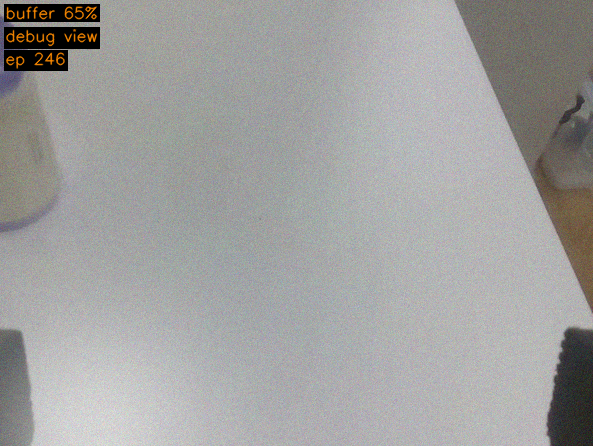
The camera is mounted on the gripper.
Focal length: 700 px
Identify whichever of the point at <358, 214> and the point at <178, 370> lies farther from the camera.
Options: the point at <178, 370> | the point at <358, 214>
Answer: the point at <358, 214>
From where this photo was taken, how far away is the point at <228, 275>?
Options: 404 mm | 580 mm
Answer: 404 mm
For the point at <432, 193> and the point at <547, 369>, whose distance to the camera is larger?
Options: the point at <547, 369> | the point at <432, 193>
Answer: the point at <432, 193>
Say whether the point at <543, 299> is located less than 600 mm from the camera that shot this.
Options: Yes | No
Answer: Yes
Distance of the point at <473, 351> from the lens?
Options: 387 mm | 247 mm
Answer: 387 mm
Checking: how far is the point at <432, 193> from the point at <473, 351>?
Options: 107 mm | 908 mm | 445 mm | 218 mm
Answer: 107 mm
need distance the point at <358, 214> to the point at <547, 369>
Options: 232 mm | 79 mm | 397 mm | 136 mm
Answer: 136 mm
